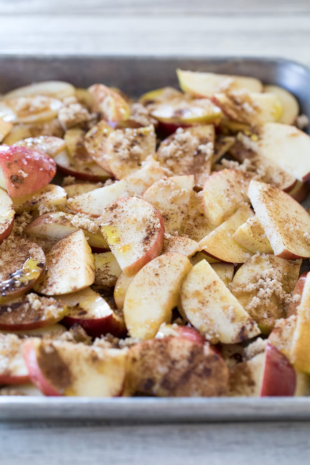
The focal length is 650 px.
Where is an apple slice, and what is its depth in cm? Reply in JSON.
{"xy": [175, 369], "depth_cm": 39.0}
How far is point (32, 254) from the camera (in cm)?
44.9
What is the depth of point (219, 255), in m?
0.463
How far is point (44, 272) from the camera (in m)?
0.446
